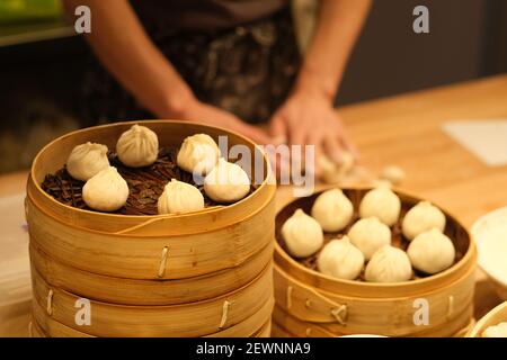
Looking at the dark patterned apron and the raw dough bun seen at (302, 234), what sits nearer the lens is the raw dough bun.
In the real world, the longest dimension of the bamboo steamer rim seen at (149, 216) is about 0.8 ft.
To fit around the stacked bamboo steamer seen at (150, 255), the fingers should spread 0.7 ft.
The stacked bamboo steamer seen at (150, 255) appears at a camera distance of 3.6 ft.
